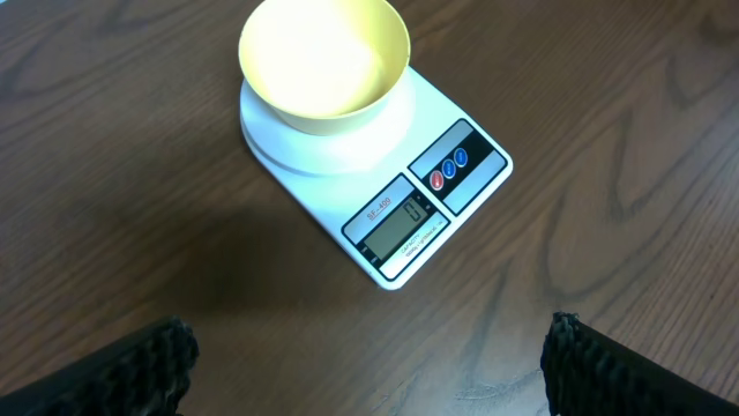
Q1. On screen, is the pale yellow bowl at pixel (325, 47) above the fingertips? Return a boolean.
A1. True.

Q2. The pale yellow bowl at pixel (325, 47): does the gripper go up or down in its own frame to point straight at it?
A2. In the end effector's frame, pointing straight at the pale yellow bowl at pixel (325, 47) requires the gripper to move up.

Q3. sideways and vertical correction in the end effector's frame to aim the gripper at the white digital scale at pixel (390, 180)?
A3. In the gripper's frame, pointing the fingers straight at the white digital scale at pixel (390, 180) calls for a shift of 0.6 inches to the right and 1.5 inches down.

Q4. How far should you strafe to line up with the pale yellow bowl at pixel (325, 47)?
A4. The left-right offset of the pale yellow bowl with respect to the end effector is 1.5 inches to the left.

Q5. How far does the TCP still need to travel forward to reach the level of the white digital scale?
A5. Along where the gripper points, the separation between its tips and the white digital scale is 8.0 inches.

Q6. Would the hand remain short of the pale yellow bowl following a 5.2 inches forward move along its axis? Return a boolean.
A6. True

